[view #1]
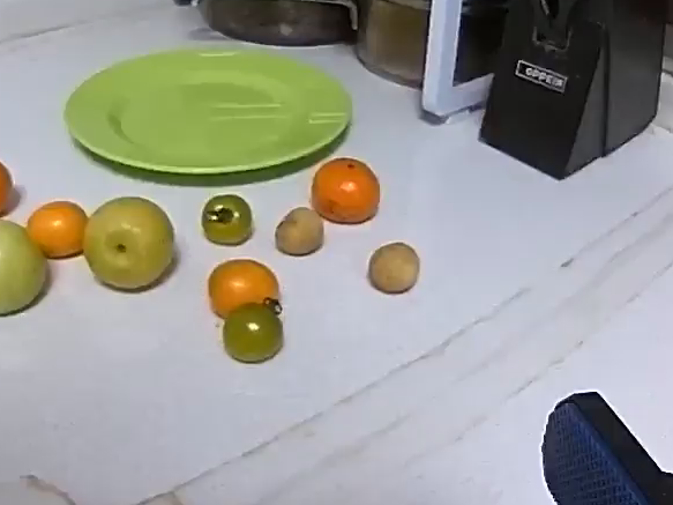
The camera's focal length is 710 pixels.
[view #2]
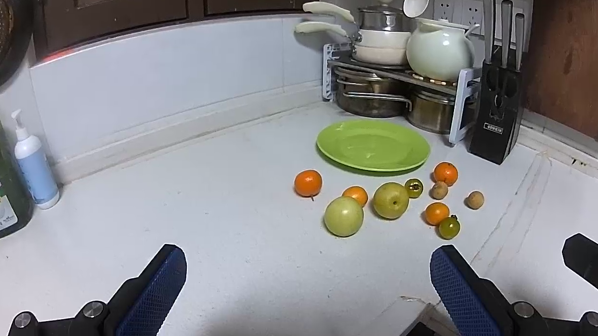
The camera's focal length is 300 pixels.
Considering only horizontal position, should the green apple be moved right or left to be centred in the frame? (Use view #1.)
right
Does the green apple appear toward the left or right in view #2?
right
